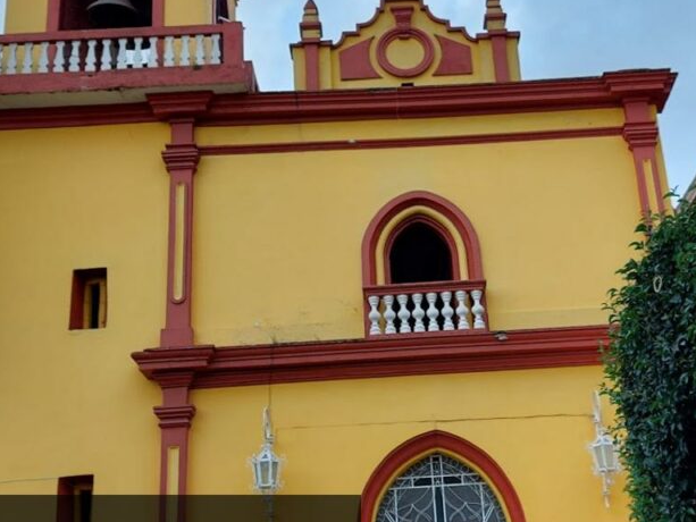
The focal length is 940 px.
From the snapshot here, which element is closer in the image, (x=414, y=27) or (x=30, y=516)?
(x=30, y=516)

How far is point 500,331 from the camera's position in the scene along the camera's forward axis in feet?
30.9

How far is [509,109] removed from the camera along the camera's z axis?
10508mm

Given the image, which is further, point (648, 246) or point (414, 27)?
point (414, 27)

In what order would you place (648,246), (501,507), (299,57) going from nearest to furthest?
(648,246), (501,507), (299,57)

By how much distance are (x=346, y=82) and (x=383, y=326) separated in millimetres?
3130

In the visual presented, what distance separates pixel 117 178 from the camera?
1036 centimetres

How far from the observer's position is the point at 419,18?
11.3m

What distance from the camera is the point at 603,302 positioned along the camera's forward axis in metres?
9.67

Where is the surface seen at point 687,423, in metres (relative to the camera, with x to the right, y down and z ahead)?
(1.97, 0.95, 5.35)

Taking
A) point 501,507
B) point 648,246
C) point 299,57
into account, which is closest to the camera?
point 648,246

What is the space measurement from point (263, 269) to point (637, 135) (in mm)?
4356

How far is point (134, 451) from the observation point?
9299 mm

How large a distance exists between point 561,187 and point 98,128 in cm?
517

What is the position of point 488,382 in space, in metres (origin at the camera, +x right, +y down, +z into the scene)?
(1.42, 1.23, 9.43)

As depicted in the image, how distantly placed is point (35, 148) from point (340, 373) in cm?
425

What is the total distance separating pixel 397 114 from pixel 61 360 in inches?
175

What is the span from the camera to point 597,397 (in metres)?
9.20

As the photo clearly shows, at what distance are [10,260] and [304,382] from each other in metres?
3.40

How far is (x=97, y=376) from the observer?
9.57 m

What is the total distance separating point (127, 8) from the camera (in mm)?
11382

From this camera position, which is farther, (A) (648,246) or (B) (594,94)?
(B) (594,94)

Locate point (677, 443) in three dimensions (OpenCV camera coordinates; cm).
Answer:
(189, 105, 531)
